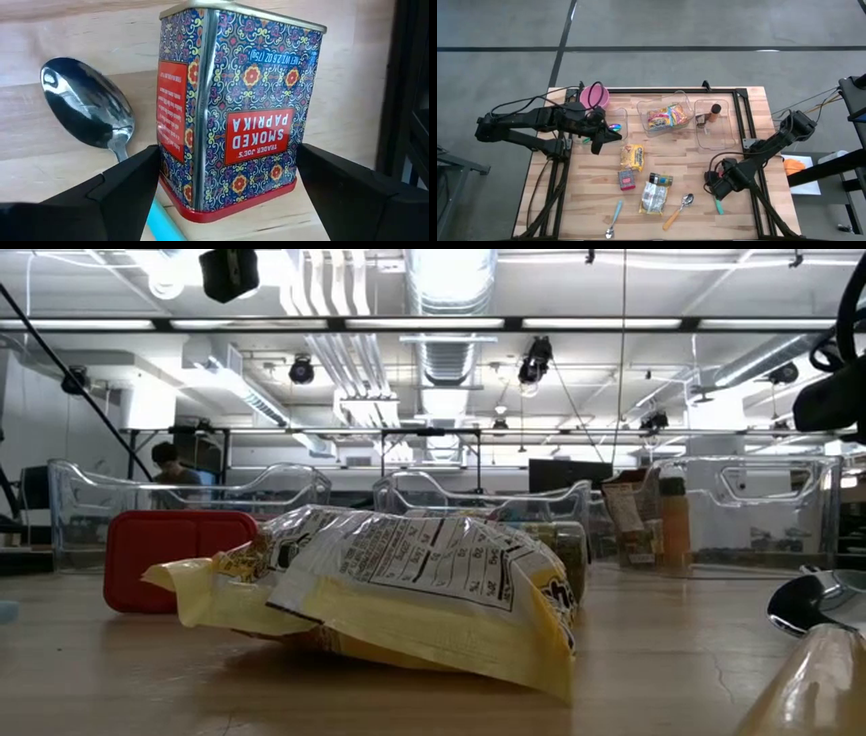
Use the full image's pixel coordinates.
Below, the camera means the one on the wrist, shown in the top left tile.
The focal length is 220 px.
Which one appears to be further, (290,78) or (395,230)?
(290,78)

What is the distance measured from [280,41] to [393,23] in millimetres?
100

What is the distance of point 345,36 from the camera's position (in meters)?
0.128

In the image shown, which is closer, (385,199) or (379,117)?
(385,199)

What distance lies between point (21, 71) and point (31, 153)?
4.6cm

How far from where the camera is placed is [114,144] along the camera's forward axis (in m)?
0.122

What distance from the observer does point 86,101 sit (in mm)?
108

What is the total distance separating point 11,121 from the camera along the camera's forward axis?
0.385 ft

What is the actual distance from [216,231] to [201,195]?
0.298ft

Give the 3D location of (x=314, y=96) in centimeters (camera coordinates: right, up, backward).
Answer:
(6.4, 1.5, -13.6)

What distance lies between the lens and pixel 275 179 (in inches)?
3.85

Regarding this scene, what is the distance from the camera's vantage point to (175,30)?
0.079m

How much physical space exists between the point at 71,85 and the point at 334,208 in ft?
0.422

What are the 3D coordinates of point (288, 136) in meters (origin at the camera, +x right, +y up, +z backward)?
(0.033, -0.007, -0.097)

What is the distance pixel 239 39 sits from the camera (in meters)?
0.073

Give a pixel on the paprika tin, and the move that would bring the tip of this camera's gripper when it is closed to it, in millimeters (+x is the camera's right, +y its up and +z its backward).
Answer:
(231, 106), offset (-4, 23, 31)

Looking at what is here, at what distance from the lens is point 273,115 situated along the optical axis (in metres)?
0.089
